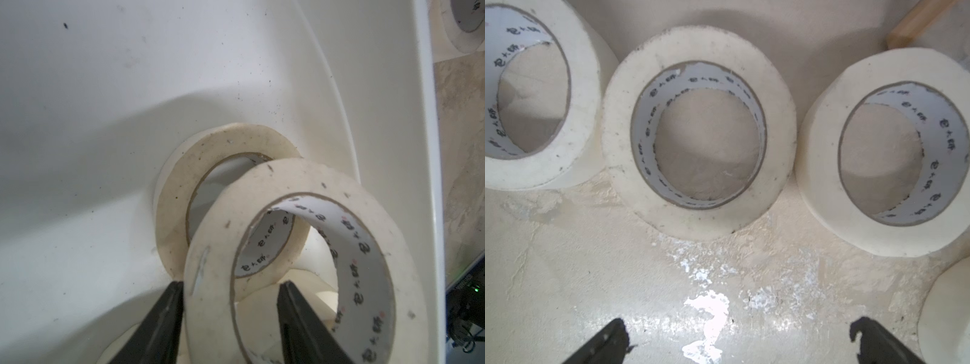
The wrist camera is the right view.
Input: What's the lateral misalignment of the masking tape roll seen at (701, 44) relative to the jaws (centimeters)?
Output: 2.5 left
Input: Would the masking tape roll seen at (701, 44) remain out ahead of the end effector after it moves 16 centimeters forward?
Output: No
